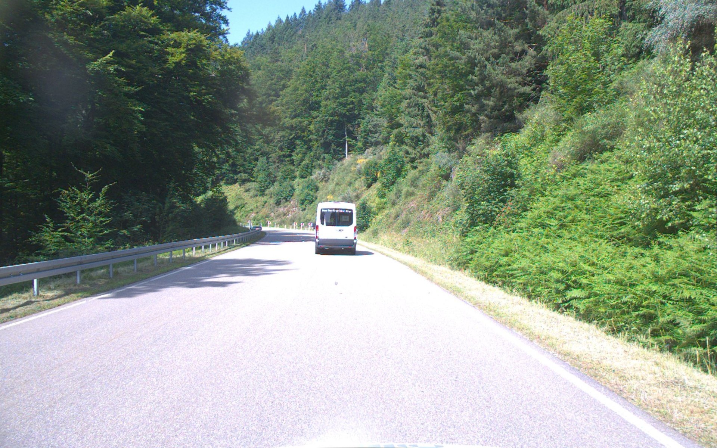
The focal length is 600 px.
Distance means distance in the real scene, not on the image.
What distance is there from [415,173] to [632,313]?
183 ft

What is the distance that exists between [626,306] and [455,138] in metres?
47.3

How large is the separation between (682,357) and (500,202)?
1509 cm

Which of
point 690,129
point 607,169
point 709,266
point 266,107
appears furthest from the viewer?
point 266,107

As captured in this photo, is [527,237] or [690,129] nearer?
[690,129]

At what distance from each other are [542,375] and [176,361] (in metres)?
3.90

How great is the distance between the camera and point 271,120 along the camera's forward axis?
45.6m

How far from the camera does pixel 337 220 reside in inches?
1115

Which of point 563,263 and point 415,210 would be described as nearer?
point 563,263

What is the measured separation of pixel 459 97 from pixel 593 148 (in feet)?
104

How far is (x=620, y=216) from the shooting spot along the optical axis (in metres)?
14.9

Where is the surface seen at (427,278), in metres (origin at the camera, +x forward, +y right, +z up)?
(17.30, 1.81, -1.59)

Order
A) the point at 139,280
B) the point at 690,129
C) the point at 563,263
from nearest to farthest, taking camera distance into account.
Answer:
the point at 690,129
the point at 563,263
the point at 139,280

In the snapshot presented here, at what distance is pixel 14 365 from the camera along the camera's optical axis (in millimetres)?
6508

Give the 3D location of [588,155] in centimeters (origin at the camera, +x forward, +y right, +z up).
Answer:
(2095, 778, 215)

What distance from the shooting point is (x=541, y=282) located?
1461 centimetres

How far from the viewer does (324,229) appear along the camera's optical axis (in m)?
28.2

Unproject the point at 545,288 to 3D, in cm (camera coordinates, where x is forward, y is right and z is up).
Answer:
(1344, 403, -145)

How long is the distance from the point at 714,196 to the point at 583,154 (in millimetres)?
10257

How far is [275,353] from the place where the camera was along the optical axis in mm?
7135

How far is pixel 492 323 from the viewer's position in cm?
953

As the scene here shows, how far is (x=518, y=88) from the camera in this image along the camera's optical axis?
4128 cm

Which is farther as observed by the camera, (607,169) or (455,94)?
(455,94)
